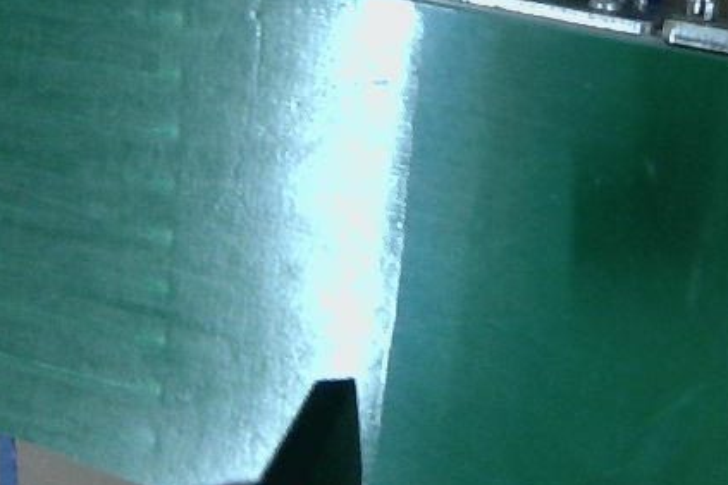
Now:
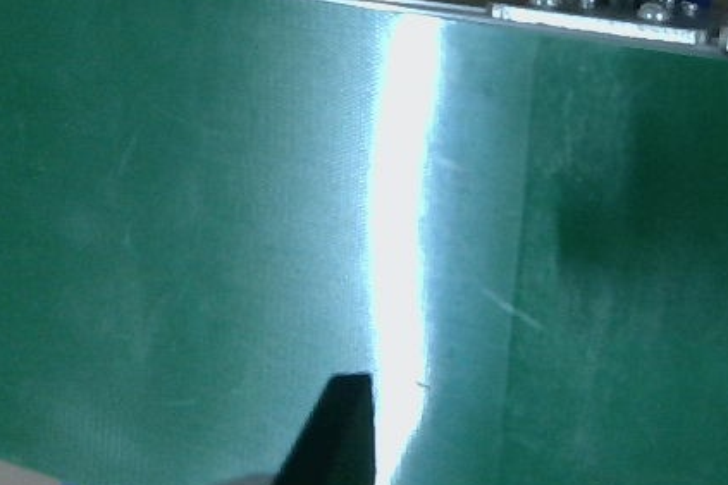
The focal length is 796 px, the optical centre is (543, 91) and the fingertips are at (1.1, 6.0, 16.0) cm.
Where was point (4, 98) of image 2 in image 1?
out of view
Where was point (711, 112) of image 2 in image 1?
[653, 99]
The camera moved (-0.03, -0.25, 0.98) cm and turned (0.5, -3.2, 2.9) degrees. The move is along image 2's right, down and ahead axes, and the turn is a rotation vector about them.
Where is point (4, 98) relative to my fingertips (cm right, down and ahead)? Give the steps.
Same point in image 1: out of view, so can't triangulate
Depth by eye ≈ 21.8 cm
Right of the camera = (x − centre x) × depth / focal length = (4 − 543) × 21.8 / 796 = -14.8 cm
Down from the camera = (y − centre y) × depth / focal length = (98 − 91) × 21.8 / 796 = 0.2 cm
Offset = (right, down, depth) − fingertips = (-14.8, 0.2, 21.8) − (1.1, 6.0, 16.0) = (-15.9, -5.8, 5.8) cm
Would closing now pinch that exact spot? no
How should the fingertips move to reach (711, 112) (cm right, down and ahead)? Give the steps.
Same point in image 1: (653, 99)
Lens distortion: small
Corrected for the turn = (653, 99) rotated by (-0.5, 3.2, -2.9) degrees = (699, 99)
Shift in y = 99 − 112 = -13 px
Pixels from centre = 99 − 91 = 8 px
Depth = (focal length × move down − pixels from centre × move ahead) / shift = (796 × (-0.25) − 8 × 0.98) / (-13) = (-199 − 7.84) / (-13) = -206.84 / (-13) = 15.9 cm
Right of the camera = (x − centre x) × depth / focal length = (711 − 543) × 15.9 / 796 = 3.4 cm
Down from the camera = (y − centre y) × depth / focal length = (112 − 91) × 15.9 / 796 = 0.4 cm
Offset = (right, down, depth) − fingertips = (3.4, 0.4, 15.9) − (1.1, 6.0, 16.0) = (2.3, -5.6, -0.1) cm
Would closing now pinch that exact spot? no
